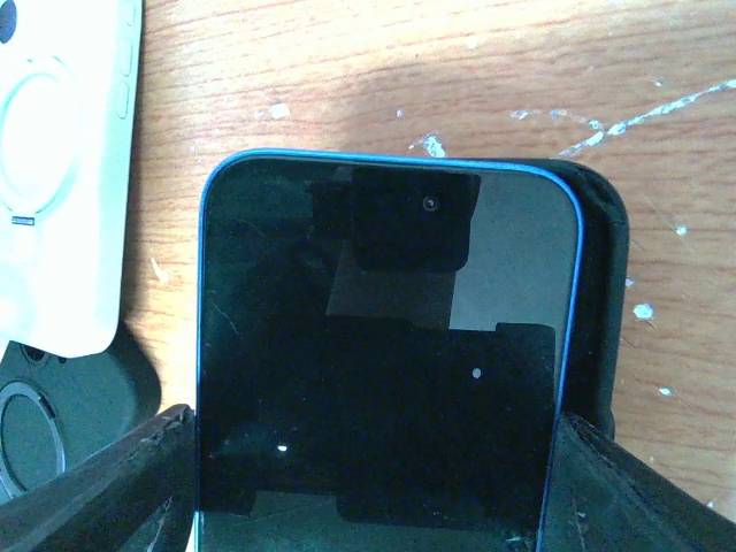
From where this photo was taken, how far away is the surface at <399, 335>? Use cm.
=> 8.6 centimetres
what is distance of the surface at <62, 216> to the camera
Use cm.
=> 14.8 centimetres
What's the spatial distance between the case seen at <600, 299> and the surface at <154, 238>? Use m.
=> 0.141 metres
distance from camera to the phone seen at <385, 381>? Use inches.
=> 3.4 inches
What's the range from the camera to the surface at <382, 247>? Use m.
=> 0.085 metres
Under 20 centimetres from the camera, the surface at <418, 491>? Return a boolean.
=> true
